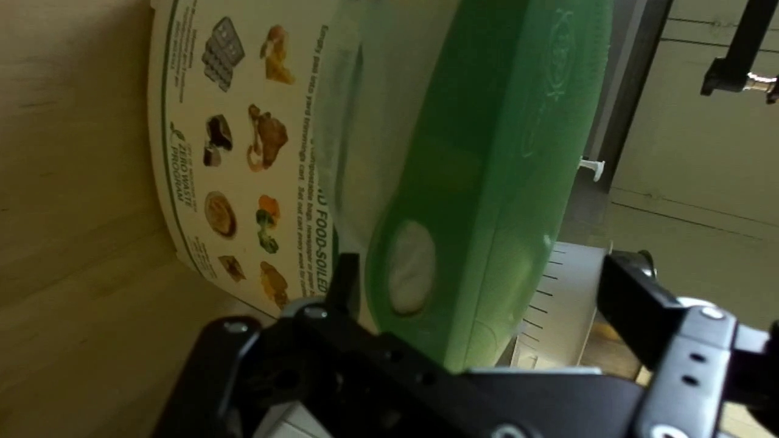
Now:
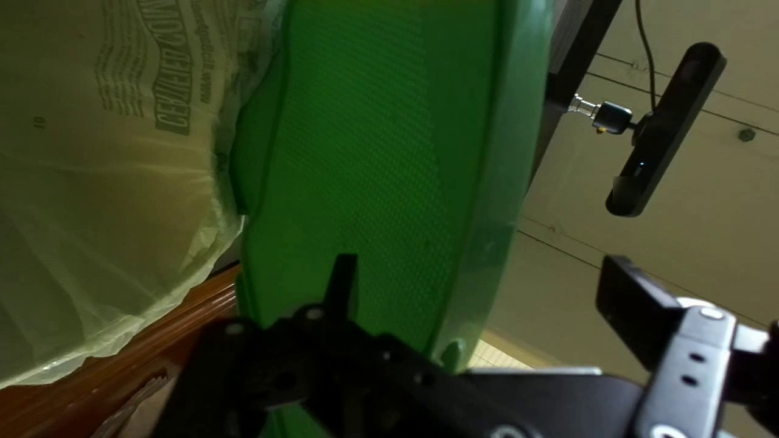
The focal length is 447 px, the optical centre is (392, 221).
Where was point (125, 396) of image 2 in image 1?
hidden
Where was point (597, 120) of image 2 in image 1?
[774, 93]
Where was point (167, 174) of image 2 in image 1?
hidden
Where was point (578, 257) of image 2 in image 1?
[680, 217]
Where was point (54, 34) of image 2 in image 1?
hidden
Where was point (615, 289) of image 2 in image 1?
on the gripper
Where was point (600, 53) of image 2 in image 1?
[677, 18]
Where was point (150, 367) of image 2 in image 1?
hidden
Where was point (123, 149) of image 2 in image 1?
hidden
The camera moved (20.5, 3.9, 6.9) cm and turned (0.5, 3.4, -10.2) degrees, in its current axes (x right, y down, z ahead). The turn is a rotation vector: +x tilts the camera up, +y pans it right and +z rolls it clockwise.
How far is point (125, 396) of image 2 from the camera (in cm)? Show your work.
Same point in image 1: hidden, so can't triangulate
Depth by eye ≈ 39.3 cm
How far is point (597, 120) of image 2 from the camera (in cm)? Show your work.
Same point in image 1: (774, 93)
Lens distortion: small
Corrected for the turn = (774, 93) rotated by (-0.5, -3.4, 10.2) degrees = (745, 167)
Disparity in x = 745 - 597 = 148 px
Pixels from centre = 745 - 392 = 353 px
Depth = (focal length × move right - pixels from centre × move ahead) / disparity = (447 × 20.5 - 353 × 6.9) / 148 = (9163.5 - 2435.7) / 148 = 6727.8 / 148 = 45.5 cm
